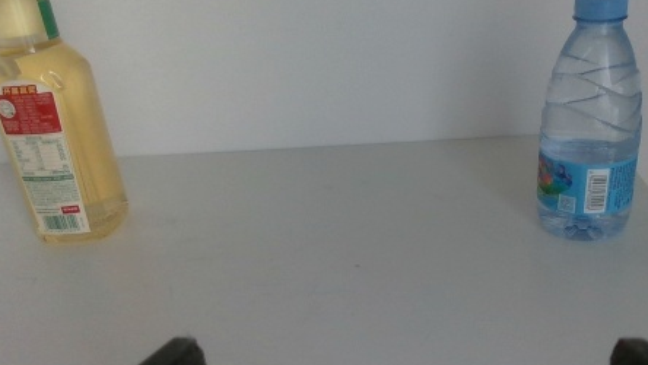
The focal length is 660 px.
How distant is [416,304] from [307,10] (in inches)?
11.84

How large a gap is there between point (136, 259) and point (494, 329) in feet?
0.866

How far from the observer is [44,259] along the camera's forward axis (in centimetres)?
50.5

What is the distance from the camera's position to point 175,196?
1.905 feet

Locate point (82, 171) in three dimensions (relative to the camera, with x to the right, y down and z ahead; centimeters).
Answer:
(-17.5, -0.8, 49.7)

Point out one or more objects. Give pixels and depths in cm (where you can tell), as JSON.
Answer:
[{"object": "blue-capped water bottle", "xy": [590, 116]}, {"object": "yellow-liquid bottle", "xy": [48, 104], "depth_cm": 46.7}]

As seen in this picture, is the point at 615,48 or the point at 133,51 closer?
the point at 615,48

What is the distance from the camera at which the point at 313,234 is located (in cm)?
50.2

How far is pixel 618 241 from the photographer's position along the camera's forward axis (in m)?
0.457

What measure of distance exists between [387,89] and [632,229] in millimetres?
257

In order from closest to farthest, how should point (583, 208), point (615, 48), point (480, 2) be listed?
point (615, 48)
point (583, 208)
point (480, 2)

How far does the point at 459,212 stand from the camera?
20.29 inches

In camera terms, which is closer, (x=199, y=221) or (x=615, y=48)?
(x=615, y=48)

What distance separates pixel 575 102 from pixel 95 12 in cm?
42.3

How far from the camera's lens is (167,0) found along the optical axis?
1.967ft

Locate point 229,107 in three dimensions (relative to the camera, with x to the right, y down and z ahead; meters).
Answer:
(-0.089, -0.072, 0.643)

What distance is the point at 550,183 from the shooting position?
44.6 centimetres

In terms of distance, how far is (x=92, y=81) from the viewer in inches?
19.56
